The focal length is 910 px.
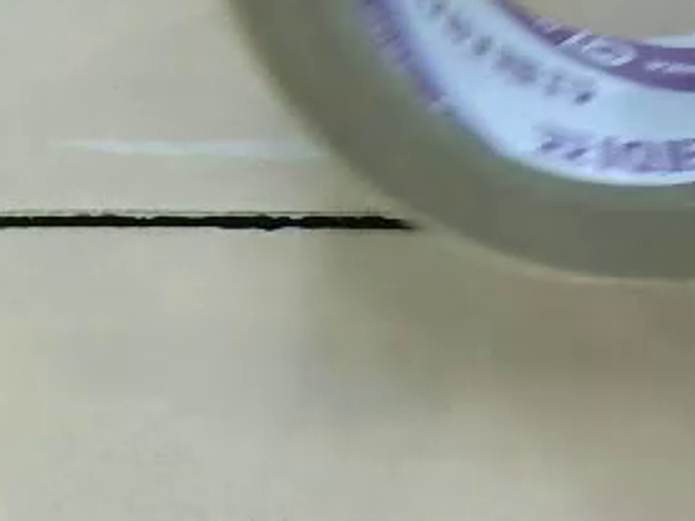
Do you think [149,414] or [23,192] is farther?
[23,192]

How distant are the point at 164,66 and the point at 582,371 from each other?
0.15 metres

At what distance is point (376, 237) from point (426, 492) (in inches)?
2.71

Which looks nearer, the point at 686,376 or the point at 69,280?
the point at 686,376

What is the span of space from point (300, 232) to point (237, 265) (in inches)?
0.68

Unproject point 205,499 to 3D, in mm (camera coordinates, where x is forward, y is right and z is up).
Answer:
(175, -28, -47)

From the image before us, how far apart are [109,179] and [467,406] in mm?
110

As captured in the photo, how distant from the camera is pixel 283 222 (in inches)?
8.68

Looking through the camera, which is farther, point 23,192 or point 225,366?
point 23,192

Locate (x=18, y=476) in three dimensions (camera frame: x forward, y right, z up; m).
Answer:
(0.179, -0.068, -0.045)

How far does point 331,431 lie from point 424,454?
2.1cm

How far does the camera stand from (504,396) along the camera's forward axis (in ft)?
0.60

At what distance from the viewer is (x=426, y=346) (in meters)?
0.20

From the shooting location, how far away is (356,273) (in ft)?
0.69

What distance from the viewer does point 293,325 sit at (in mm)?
201

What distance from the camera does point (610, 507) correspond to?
163 millimetres

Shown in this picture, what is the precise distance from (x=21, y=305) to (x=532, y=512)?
12.6 cm

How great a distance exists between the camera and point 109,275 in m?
0.21

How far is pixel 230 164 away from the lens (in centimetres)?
23.1

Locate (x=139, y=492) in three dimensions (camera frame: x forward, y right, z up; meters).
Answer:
(0.176, -0.041, -0.046)

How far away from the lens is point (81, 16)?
11.10 inches
